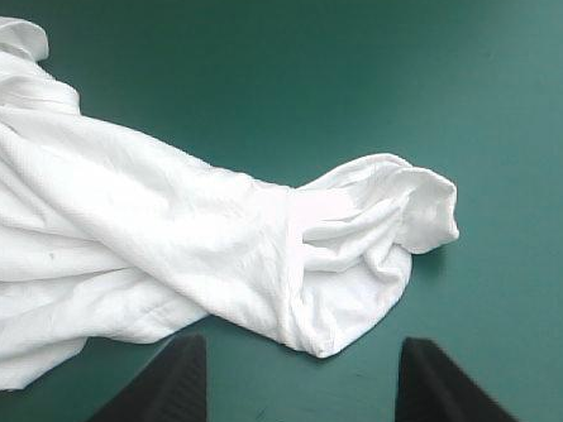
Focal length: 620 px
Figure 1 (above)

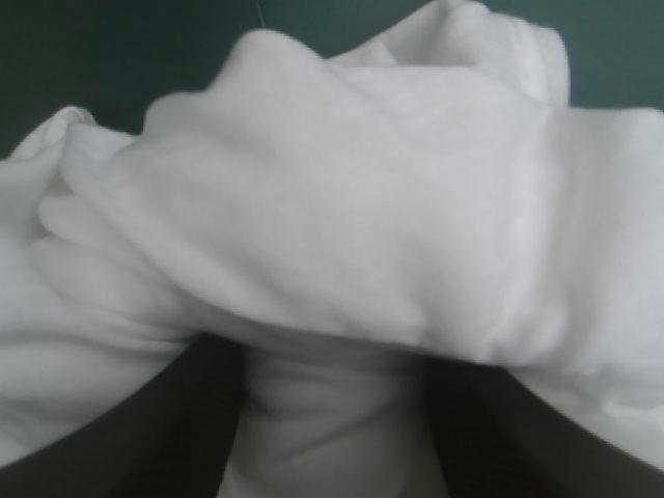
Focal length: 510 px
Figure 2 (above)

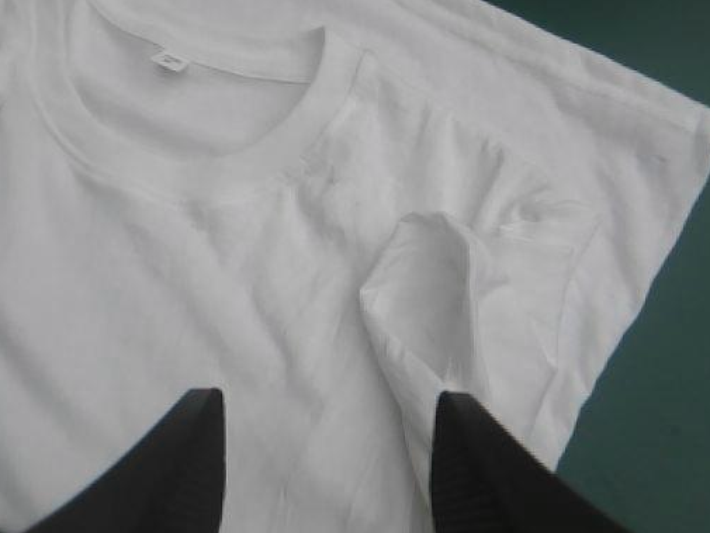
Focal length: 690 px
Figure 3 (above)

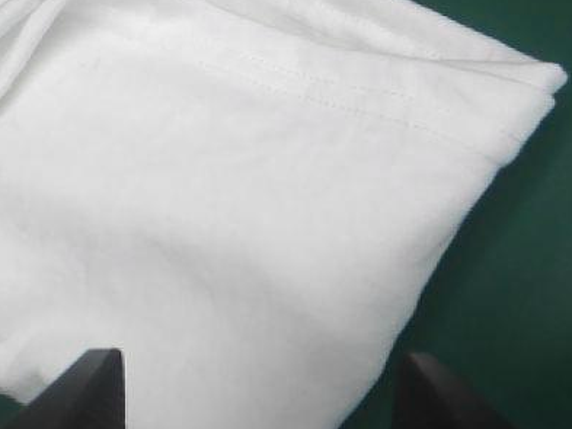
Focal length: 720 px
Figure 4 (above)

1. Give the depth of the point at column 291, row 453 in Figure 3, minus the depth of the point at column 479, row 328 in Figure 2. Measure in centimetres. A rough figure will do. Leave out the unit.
21
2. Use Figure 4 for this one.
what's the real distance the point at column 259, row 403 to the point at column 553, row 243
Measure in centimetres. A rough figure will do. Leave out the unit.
9
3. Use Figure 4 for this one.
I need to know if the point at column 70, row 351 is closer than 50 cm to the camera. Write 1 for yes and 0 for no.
1
